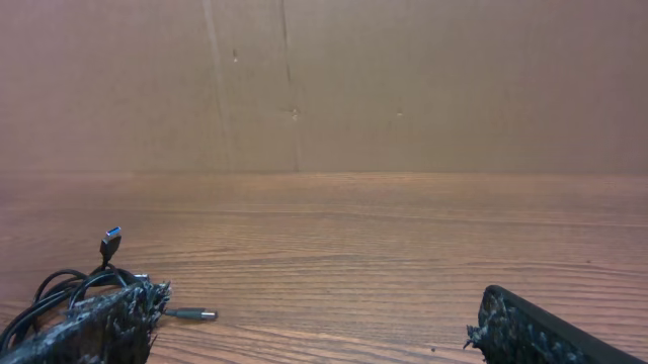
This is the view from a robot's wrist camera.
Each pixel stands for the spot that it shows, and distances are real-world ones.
The distance separating the point at x=586, y=47 and the point at x=175, y=54 is roughly 681 millimetres.
The distance from the camera to the point at x=586, y=47 is 488 millimetres.
Depth comparison of the point at x=175, y=54 and the point at x=524, y=303: the farther is the point at x=175, y=54.
